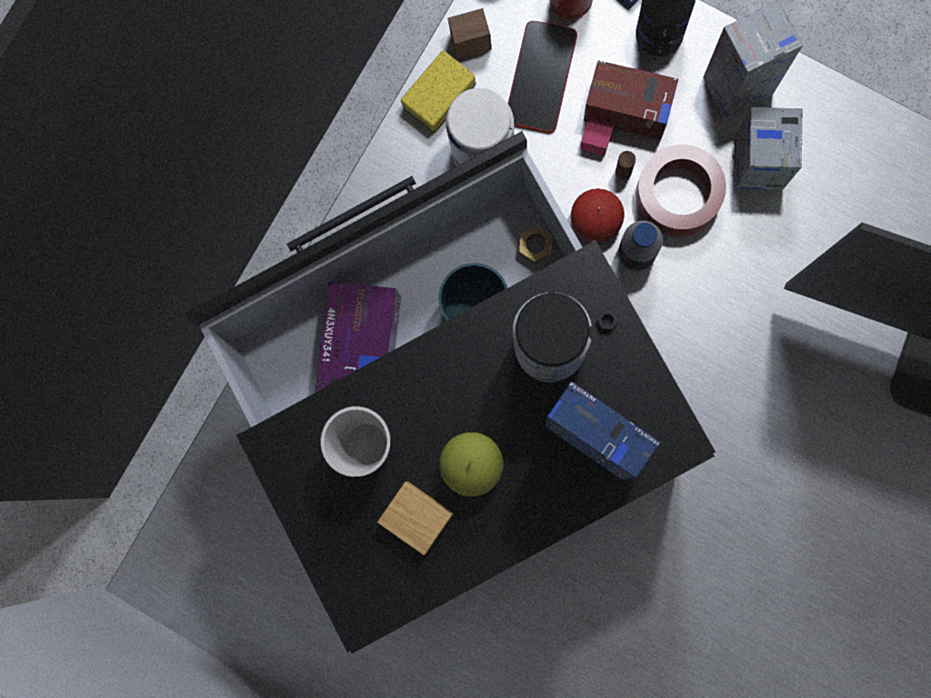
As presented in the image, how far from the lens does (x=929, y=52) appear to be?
7.584 feet

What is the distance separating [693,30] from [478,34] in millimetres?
301

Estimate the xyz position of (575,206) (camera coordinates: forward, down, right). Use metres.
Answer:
(1.579, -0.188, 0.146)

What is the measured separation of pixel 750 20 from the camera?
1.458 meters

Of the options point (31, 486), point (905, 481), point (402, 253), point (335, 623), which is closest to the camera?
point (335, 623)

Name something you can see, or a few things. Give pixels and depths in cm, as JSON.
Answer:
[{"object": "jar", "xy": [477, 123], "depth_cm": 150.1}]

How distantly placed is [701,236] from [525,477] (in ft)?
1.703

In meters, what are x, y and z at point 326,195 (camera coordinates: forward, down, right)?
(2.348, -0.301, -0.273)

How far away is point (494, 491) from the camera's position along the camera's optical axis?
1272mm

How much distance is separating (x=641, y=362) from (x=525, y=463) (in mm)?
165

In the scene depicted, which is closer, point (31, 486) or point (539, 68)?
point (539, 68)

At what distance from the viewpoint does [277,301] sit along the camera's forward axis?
4.575 ft

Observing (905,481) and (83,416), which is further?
(83,416)

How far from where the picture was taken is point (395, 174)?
165.2 centimetres

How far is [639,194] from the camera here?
5.187 feet

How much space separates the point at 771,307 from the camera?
5.256ft

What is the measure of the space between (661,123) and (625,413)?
0.476 metres

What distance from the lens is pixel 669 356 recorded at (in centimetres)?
160.2
